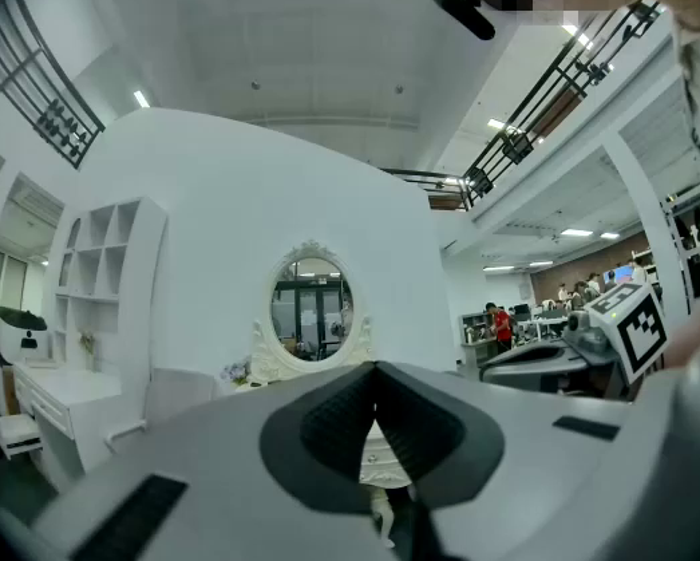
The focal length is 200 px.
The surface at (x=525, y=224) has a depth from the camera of 255 cm.
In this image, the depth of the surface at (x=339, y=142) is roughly 417 cm.
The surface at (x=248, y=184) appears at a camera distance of 122 cm.
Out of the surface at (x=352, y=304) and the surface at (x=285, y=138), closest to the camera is the surface at (x=352, y=304).
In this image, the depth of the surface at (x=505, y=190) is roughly 215 cm.
